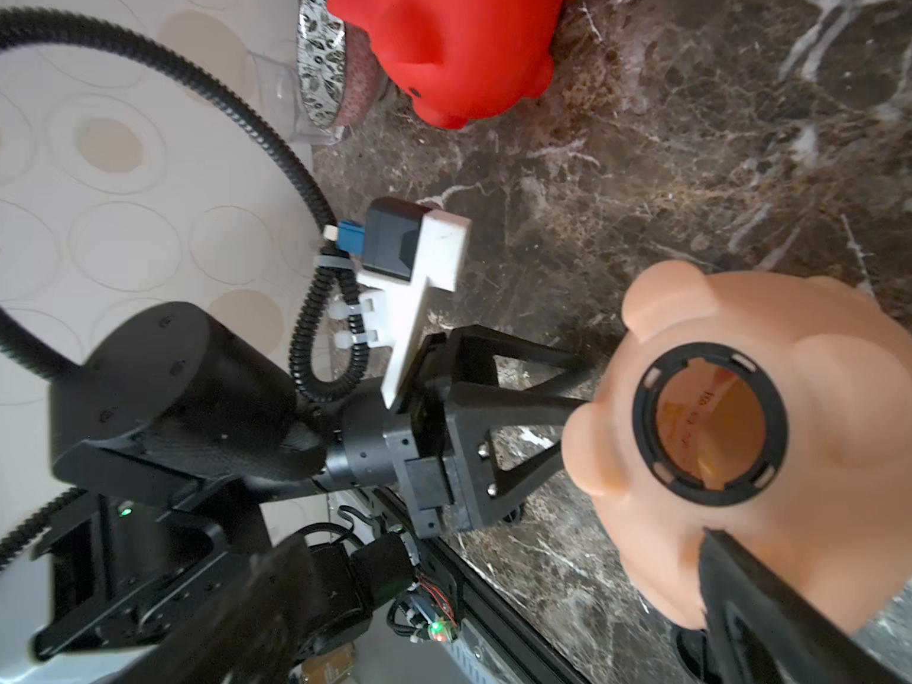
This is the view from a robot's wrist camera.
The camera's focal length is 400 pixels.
### Which way is the red piggy bank from the gripper, left or right? Answer in a sentence.
To reach the red piggy bank, the hand has to go left.

### Looking down the gripper's axis, how far ahead of the tips is the red piggy bank? Answer in a sentence.
The gripper's remaining advance to be level with the red piggy bank is 170 millimeters.

### From the gripper's perspective, how far above or below its aim is the red piggy bank? Answer in a sentence.
On the wrist cam picture, the red piggy bank is away from where the fingers aim, vertically, by 122 millimeters up.

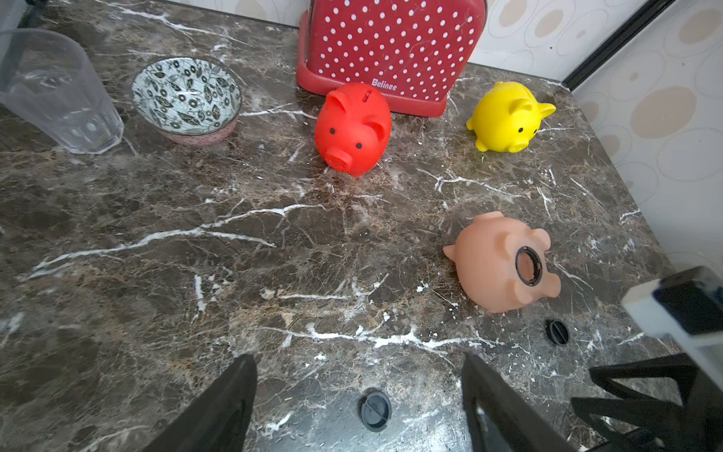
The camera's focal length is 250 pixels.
### Which way is the red polka-dot toaster at <400, 46> from the gripper, left or right? Answer in a sentence.
To reach the red polka-dot toaster at <400, 46>, the hand has to go right.

### Looking down the gripper's axis, how far ahead of the tips is the red piggy bank at <352, 130>? Answer in a sentence.
The gripper's remaining advance to be level with the red piggy bank at <352, 130> is 265 millimeters.

### From the gripper's perspective, how far above or below its aim is the red polka-dot toaster at <400, 46>? Answer in a sentence.
On the wrist cam picture, the red polka-dot toaster at <400, 46> is away from where the fingers aim, vertically, by 140 millimeters up.

